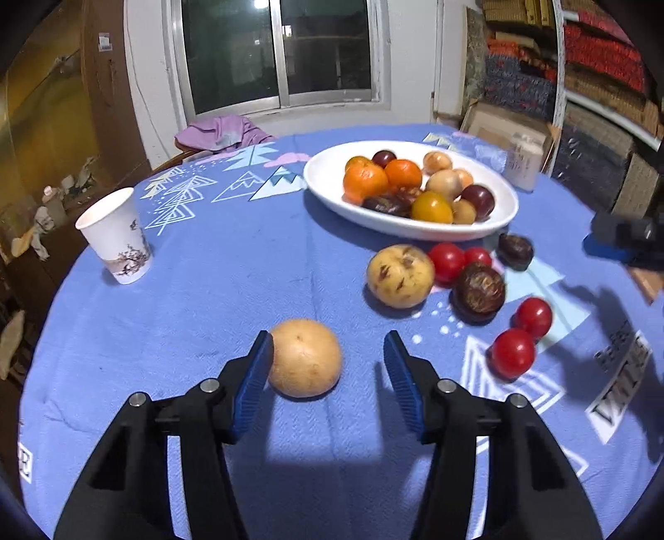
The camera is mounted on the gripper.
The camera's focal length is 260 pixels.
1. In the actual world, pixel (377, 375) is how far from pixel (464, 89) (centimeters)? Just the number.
175.2
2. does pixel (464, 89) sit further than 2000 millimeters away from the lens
Nope
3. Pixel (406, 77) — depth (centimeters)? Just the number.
108.1
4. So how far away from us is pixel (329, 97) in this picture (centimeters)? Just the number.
119.6
